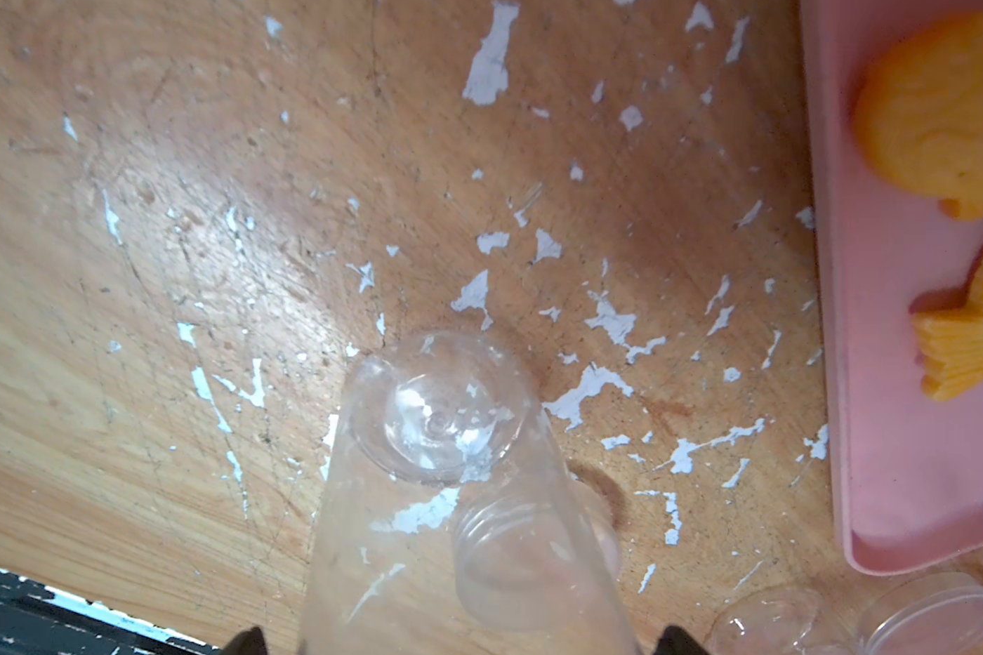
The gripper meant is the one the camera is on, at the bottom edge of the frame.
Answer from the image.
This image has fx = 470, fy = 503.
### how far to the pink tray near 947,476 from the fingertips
The fingertips are 227 millimeters from the pink tray near 947,476.

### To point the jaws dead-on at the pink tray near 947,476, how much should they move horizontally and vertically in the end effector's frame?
The sideways and vertical offset from the gripper's axis to the pink tray near 947,476 is 202 millimeters right and 32 millimeters down.

